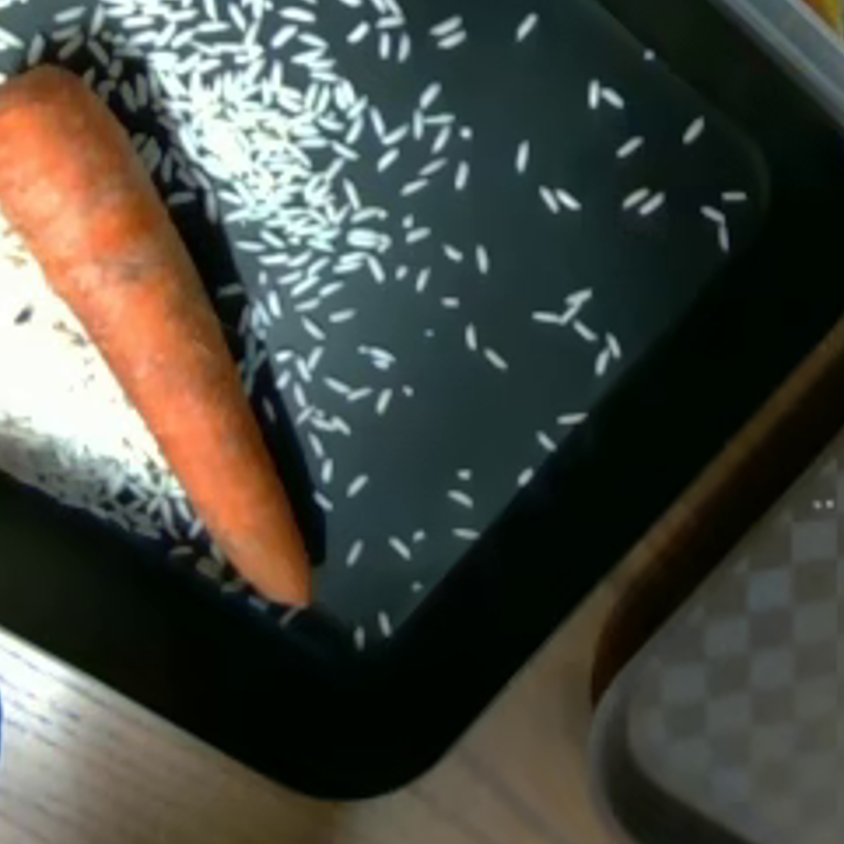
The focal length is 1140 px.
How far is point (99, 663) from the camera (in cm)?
24.6
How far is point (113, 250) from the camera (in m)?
0.225
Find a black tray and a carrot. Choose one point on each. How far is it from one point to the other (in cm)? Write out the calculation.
Black tray: at (341, 716), depth ≈ 27.7 cm
Carrot: at (61, 166), depth ≈ 21.9 cm
Gap in the image plane ≈ 13.7 cm
Depth gap = 27.7 - 21.9 = 5.8 cm
Total distance = sqrt(gap in the image plane^2 + depth gap^2) = sqrt(13.7^2 + 5.8^2) = 14.9 cm
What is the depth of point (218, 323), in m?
0.249
